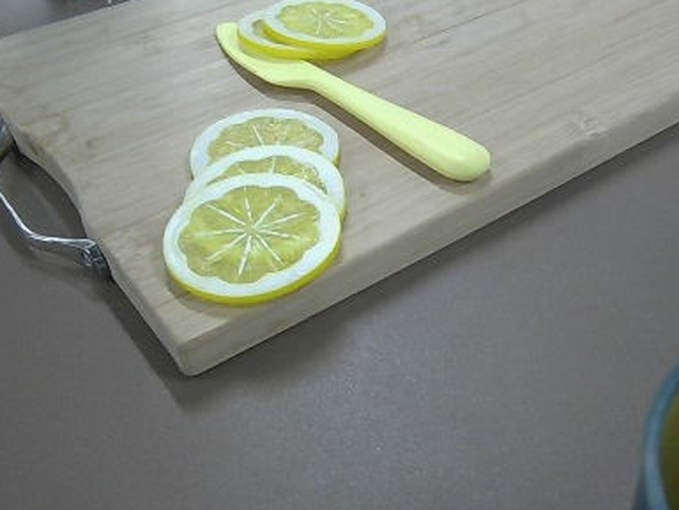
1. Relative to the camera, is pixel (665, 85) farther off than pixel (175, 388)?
Yes.
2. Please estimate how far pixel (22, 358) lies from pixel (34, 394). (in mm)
Just about 17 mm.
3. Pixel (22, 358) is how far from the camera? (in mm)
Depth: 282 mm.
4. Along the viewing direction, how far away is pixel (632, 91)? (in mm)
About 345 mm.
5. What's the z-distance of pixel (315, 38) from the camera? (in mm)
I'd estimate 373 mm.
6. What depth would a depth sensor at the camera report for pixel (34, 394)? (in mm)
270 mm from the camera.
